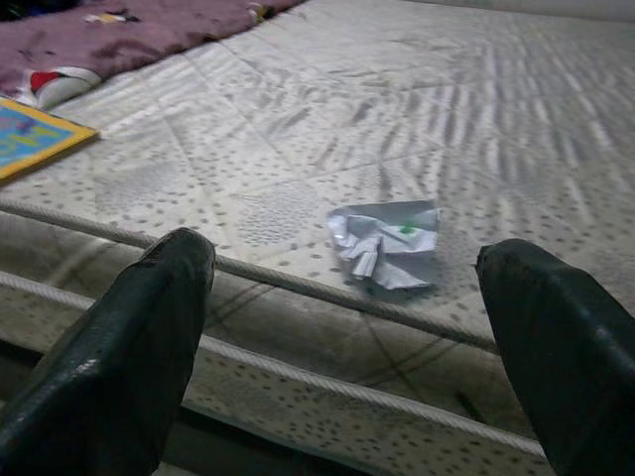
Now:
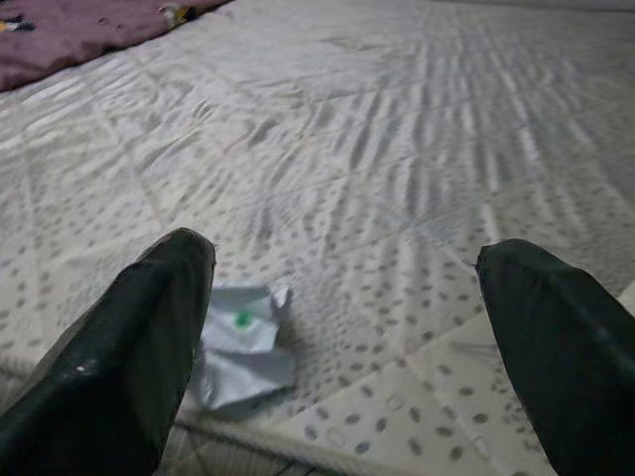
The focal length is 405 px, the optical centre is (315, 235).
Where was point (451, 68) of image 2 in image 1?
[518, 69]
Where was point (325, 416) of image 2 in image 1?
[465, 308]
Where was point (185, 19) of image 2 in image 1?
[263, 18]
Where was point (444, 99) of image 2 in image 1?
[516, 94]
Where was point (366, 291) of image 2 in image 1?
[479, 230]
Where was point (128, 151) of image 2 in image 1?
[250, 120]
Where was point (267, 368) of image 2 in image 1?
[419, 271]
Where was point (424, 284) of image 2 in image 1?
[526, 229]
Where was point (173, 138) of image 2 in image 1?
[286, 112]
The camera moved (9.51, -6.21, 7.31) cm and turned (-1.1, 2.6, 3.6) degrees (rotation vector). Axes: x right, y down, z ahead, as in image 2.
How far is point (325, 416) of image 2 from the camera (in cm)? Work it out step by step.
Same point in image 1: (465, 308)
Lens distortion: small
With the camera's turn undone = (465, 308) rotated by (1.1, -2.6, -3.6) degrees = (448, 290)
Shift in y = 290 - 416 = -126 px
Pixels from centre = 290 - 235 = 55 px
Depth = (focal length * move down - pixels from centre * move ahead) / shift = (405 * (-6.21) - 55 * 7.31) / (-126) = (-2515.05 - 402.05) / (-126) = -2917.1 / (-126) = 23.2 cm
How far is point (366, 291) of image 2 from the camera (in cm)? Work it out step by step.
Same point in image 1: (479, 230)
Lens distortion: small
With the camera's turn undone = (479, 230) rotated by (1.1, -2.6, -3.6) degrees = (457, 213)
Shift in x = 457 - 366 = 91 px
Pixels from centre = 457 - 315 = 142 px
Depth = (focal length * move right - pixels from centre * move ahead) / shift = (405 * 9.51 - 142 * 7.31) / 91 = (3851.55 - 1038.02) / 91 = 2813.53 / 91 = 30.9 cm
